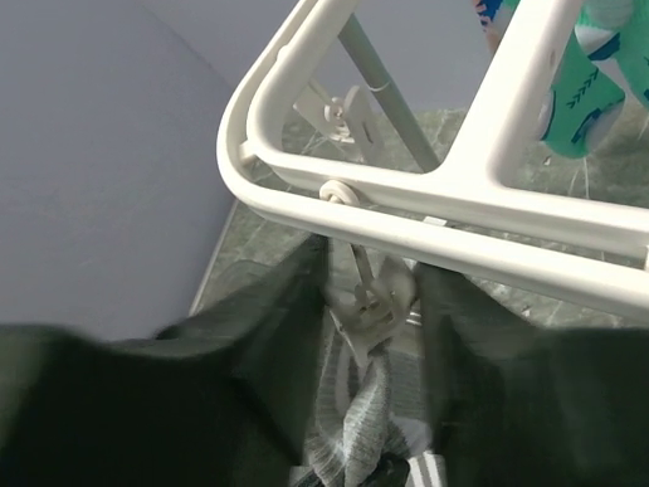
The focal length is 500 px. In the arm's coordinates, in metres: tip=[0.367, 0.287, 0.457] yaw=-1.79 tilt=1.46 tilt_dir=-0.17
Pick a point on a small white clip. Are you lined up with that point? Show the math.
Small white clip: pixel (374, 308)
Spot straight below the gripper: (372, 243)
Gap right in the image ≈ -0.002 m
Gap up in the image ≈ -0.018 m
Image right, in the arm's axes = (cos(yaw), sin(yaw)) = (cos(-1.79), sin(-1.79)) = (-0.217, -0.976)
Image up, in the arm's axes = (-sin(yaw), cos(yaw)) = (0.976, -0.217)
Move = gap right × image right + gap up × image up = -0.002 × (-0.217, -0.976) + (-0.018) × (0.976, -0.217) = (-0.017, 0.006) m
New position = tip + move = (0.367, 0.287) + (-0.017, 0.006) = (0.350, 0.293) m
Distance to move = √((-0.017)² + 0.006²) = 0.018 m
Lined up (within 0.02 m)? 0.018 < 0.02, so yes
